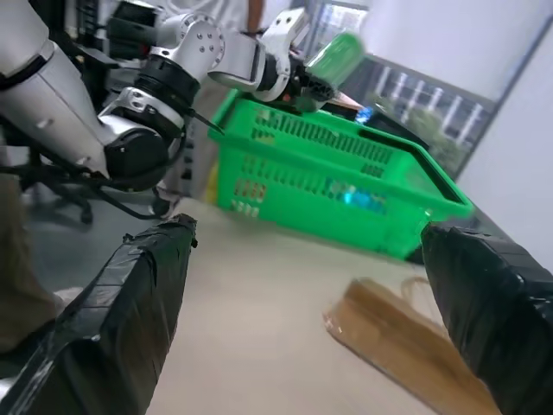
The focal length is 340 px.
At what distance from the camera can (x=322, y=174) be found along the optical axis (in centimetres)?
47.5

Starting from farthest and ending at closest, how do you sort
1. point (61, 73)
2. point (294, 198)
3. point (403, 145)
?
point (403, 145) > point (294, 198) > point (61, 73)

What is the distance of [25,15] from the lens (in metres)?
0.236

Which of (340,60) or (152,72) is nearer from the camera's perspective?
(152,72)

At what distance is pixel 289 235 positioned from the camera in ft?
1.615

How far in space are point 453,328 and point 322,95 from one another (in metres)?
0.430

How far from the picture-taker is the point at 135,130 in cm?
30.0

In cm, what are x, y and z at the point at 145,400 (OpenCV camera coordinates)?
(-2.6, 3.9, 6.8)

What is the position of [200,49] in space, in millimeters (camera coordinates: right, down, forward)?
(-70, -153, 328)

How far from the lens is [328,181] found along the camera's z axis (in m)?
0.480

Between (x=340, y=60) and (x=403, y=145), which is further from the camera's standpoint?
(x=403, y=145)

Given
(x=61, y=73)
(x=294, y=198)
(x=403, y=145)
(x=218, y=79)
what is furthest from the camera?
(x=403, y=145)

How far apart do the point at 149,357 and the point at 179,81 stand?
30.0cm

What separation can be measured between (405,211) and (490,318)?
45.4 centimetres

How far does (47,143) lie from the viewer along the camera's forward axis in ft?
0.887

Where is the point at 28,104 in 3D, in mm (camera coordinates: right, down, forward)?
(-180, -76, 249)

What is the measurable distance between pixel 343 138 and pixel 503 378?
676 mm

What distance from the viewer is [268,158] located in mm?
470

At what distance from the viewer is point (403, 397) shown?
0.999ft

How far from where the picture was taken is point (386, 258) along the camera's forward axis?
1.707 ft

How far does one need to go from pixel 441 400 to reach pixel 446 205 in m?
0.270

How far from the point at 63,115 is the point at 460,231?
0.942 ft
